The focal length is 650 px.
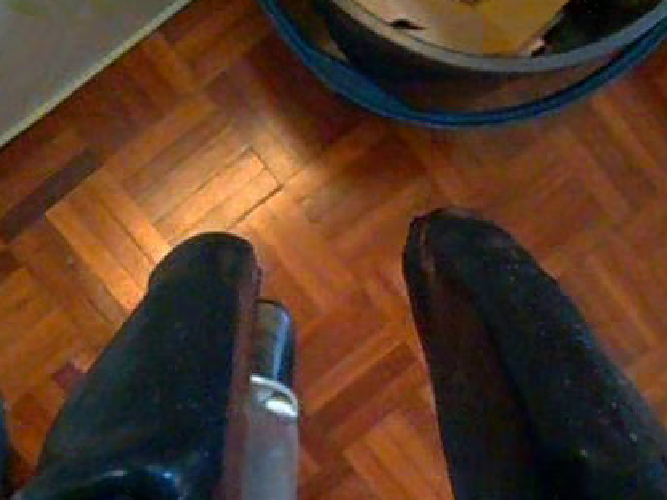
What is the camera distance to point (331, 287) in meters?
0.67

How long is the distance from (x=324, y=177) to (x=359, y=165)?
39 mm

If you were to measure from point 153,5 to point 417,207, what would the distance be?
332 mm

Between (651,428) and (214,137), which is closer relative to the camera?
(651,428)

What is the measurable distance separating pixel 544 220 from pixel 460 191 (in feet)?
0.32

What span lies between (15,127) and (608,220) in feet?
2.03

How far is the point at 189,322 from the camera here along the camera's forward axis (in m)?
0.07

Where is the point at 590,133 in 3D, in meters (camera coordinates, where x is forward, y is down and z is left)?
(0.696, -0.123, -0.274)

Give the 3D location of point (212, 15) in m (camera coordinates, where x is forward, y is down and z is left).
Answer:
(0.657, -0.234, 0.122)

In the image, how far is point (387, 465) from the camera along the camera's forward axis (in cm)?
66.8

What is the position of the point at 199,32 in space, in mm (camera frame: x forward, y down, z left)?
(657, -217, 135)

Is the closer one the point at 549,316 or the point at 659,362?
the point at 549,316

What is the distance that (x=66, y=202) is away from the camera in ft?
2.13

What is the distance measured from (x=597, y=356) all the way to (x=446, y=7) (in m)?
0.47

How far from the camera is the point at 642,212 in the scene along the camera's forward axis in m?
0.70

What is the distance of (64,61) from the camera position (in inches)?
24.69

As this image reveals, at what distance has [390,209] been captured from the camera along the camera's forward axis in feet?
2.22

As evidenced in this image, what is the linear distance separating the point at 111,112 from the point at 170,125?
0.195 feet

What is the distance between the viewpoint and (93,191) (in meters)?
0.65

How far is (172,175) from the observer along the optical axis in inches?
26.04

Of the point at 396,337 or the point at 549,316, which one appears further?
the point at 396,337
